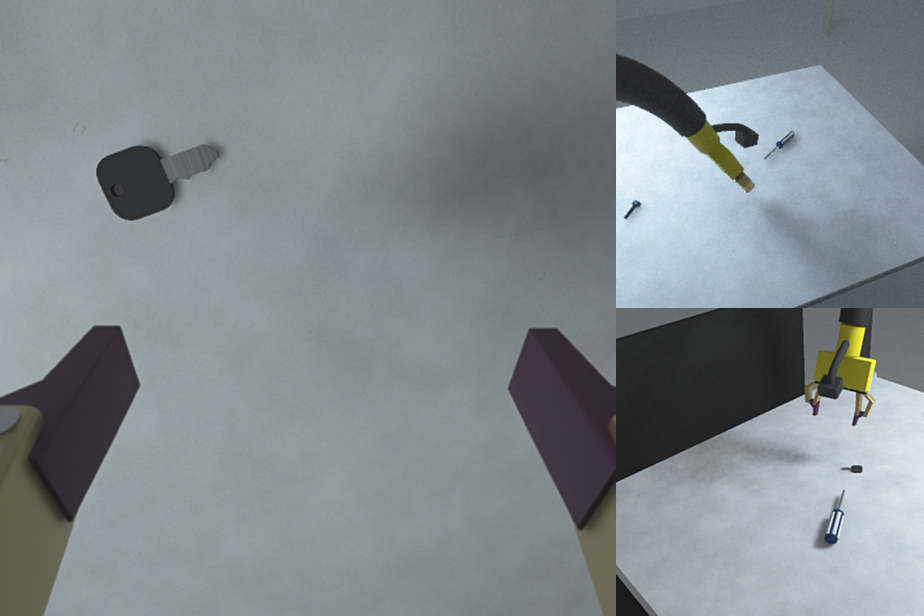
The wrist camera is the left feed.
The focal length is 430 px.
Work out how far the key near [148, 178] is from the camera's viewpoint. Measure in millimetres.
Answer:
About 142 mm.
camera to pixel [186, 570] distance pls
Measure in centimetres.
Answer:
Approximately 20.1 cm.
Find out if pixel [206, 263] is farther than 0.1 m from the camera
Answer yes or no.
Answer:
yes
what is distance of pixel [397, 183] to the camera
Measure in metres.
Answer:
Looks like 0.150 m.
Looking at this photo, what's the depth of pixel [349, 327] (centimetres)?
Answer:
Looks like 16.7 cm.
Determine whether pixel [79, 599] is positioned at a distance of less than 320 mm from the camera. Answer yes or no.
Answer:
yes
